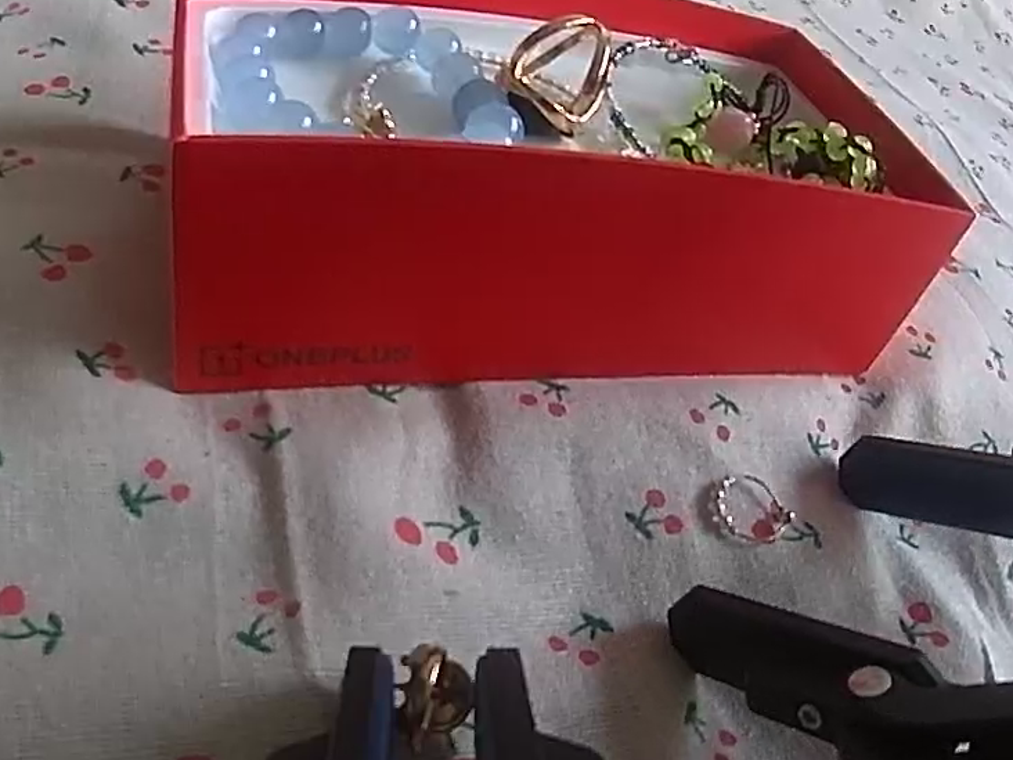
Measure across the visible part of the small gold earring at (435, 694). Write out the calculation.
Real size ≈ 1.4 cm
Edges: (435, 644), (435, 737)
Size in the image = 737 - 644 = 93 px
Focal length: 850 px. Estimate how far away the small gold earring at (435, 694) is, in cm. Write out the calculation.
Depth = focal length × real size / size in the image = 850 × 1.4 / 93 = 12.8 cm
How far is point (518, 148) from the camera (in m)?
0.131
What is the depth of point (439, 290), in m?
0.153
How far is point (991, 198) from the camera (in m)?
0.292
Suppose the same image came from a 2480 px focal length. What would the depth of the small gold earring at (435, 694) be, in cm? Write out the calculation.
Depth = focal length × real size / size in the image = 2480 × 1.4 / 93 = 37.3 cm
